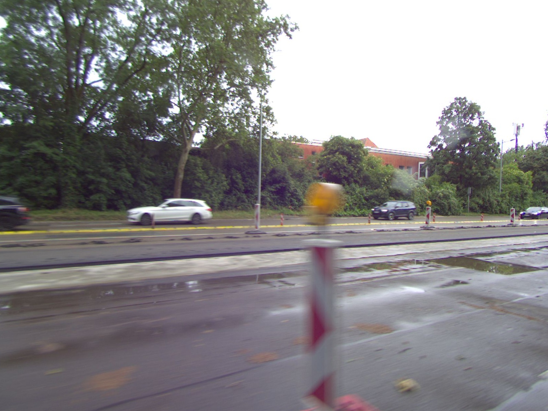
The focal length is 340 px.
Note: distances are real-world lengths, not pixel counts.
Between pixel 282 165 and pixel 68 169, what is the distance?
16.2 m

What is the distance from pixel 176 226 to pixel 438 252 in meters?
11.2

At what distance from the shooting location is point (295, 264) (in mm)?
8137

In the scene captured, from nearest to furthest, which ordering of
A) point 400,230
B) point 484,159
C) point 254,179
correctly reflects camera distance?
1. point 400,230
2. point 254,179
3. point 484,159

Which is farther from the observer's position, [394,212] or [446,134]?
[446,134]

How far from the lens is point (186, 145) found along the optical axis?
24.7 meters

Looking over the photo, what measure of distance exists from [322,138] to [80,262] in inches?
1311

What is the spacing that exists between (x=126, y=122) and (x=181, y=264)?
19.9 metres

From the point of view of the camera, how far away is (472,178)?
43.1 m

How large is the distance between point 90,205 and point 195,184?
7226 mm

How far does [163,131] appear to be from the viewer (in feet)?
96.1

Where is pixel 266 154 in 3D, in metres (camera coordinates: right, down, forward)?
(-0.64, -4.02, 28.08)

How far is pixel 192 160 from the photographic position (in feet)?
95.0

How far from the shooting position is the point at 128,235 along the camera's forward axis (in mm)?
11169

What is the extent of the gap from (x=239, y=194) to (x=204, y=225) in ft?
38.0

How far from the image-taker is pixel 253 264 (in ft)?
26.4

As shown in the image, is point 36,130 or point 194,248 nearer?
point 194,248

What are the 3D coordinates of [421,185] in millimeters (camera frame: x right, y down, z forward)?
(15545, -2003, 35819)

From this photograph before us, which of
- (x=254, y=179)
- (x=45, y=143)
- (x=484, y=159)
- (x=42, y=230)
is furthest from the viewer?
(x=484, y=159)

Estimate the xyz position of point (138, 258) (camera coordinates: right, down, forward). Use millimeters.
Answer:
(-3238, 1228, 8123)

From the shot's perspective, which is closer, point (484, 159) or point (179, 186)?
point (179, 186)

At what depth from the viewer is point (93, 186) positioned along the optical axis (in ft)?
71.5

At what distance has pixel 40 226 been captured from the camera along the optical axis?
1463cm
